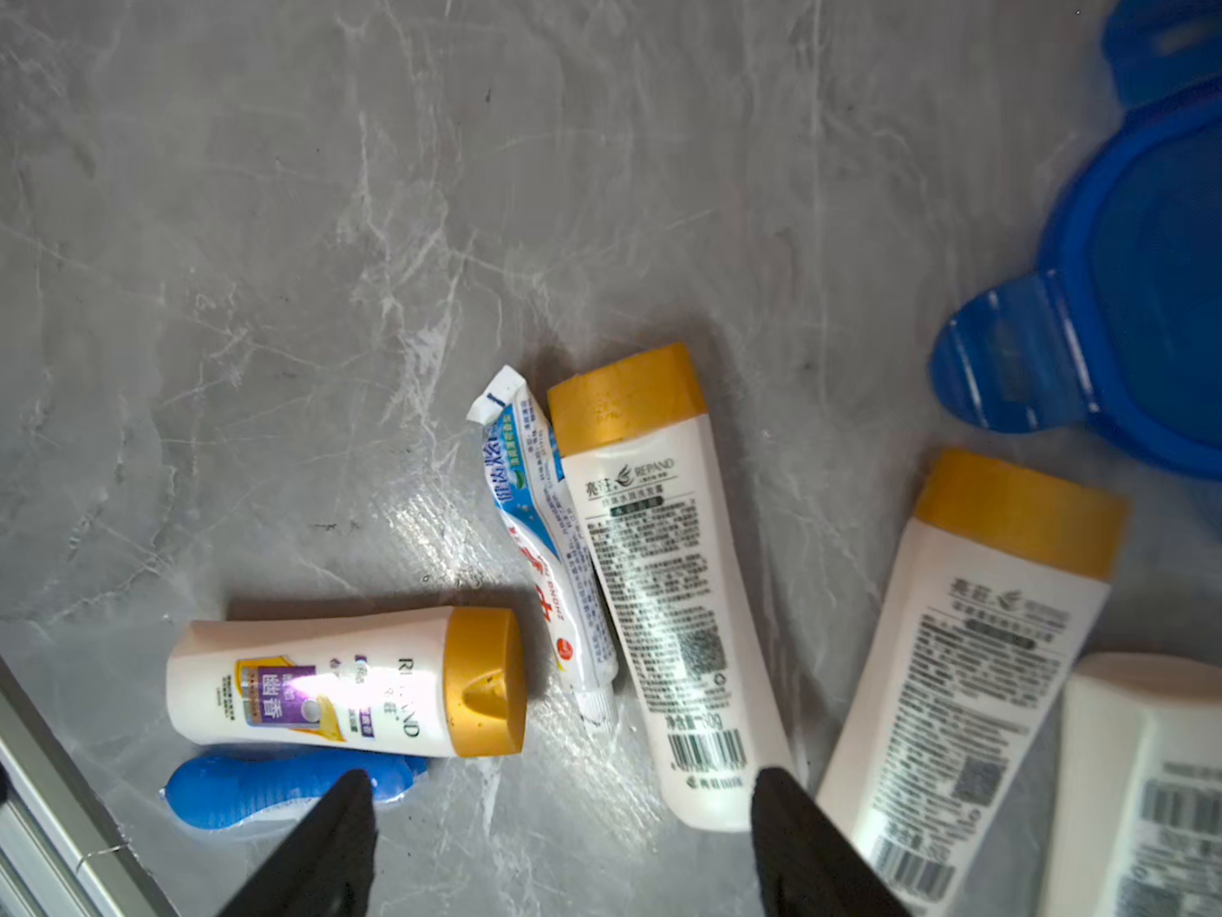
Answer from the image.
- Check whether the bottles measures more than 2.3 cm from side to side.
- Yes.
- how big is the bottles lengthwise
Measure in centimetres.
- Around 11.8 cm.
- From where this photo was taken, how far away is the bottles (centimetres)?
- Around 14.9 cm.
